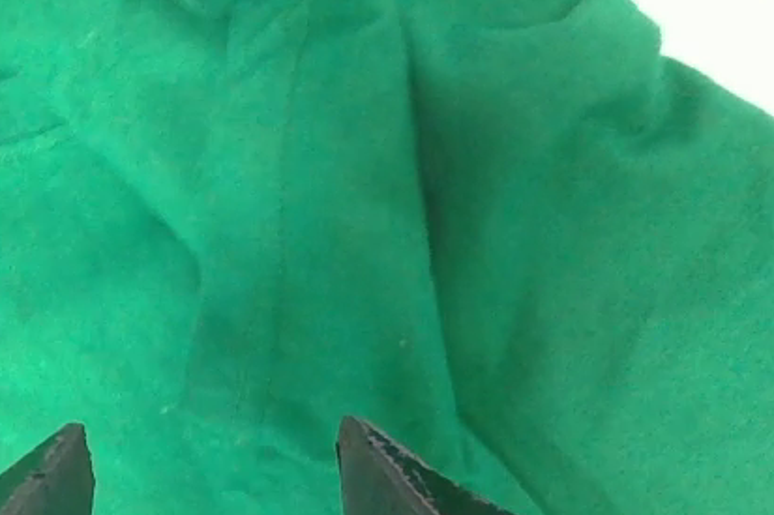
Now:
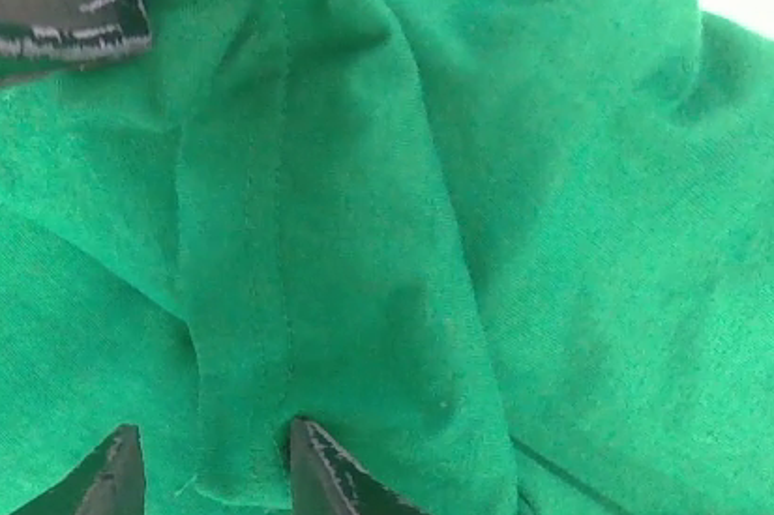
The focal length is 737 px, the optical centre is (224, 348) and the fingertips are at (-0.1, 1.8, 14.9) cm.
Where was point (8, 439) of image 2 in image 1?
[37, 322]
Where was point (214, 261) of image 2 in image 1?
[225, 208]
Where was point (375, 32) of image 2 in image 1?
[377, 7]
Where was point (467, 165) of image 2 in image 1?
[442, 162]
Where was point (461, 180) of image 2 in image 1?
[434, 175]
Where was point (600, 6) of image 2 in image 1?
[575, 39]
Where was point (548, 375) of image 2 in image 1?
[490, 365]
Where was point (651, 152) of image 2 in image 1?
[601, 177]
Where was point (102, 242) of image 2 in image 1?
[140, 176]
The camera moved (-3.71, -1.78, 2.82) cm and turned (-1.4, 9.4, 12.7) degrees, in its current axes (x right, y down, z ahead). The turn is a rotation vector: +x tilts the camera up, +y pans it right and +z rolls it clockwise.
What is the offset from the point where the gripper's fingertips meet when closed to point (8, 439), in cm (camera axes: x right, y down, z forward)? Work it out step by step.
Match in image 1: (37, 322)
Lens distortion: small
Without the rotation = (37, 322) rotated by (1.4, -9.4, -12.7) degrees = (-101, 360)
Disparity in x = -101 - 8 = -109 px
Pixels from centre = -101 - 224 = -325 px
Depth = (focal length * move right - pixels from centre * move ahead) / disparity = (737 * (-3.71) - (-325) * 2.82) / (-109) = (-2734.27 - (-916.5)) / (-109) = -1817.77 / (-109) = 16.7 cm
Right of the camera = (x - centre x) * depth / focal length = (8 - 224) * 16.7 / 737 = -4.9 cm
Down from the camera = (y - centre y) * depth / focal length = (439 - 348) * 16.7 / 737 = 2.1 cm
Offset = (right, down, depth) - fingertips = (-4.9, 2.1, 16.7) - (-0.1, 1.8, 14.9) = (-4.8, 0.3, 1.8) cm
Between the fingers? maybe
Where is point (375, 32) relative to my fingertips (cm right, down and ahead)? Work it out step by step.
Match in image 1: (377, 7)
Lens distortion: small
Without the rotation = (377, 7) rotated by (1.4, -9.4, -12.7) degrees = (176, -23)
Disparity in x = 176 - 375 = -199 px
Pixels from centre = 176 - 224 = -48 px
Depth = (focal length * move right - pixels from centre * move ahead) / disparity = (737 * (-3.71) - (-48) * 2.82) / (-199) = (-2734.27 - (-135.36)) / (-199) = -2598.91 / (-199) = 13.1 cm
Right of the camera = (x - centre x) * depth / focal length = (375 - 224) * 13.1 / 737 = 2.7 cm
Down from the camera = (y - centre y) * depth / focal length = (32 - 348) * 13.1 / 737 = -5.6 cm
Offset = (right, down, depth) - fingertips = (2.7, -5.6, 13.1) - (-0.1, 1.8, 14.9) = (2.8, -7.4, -1.8) cm
Between the fingers? no
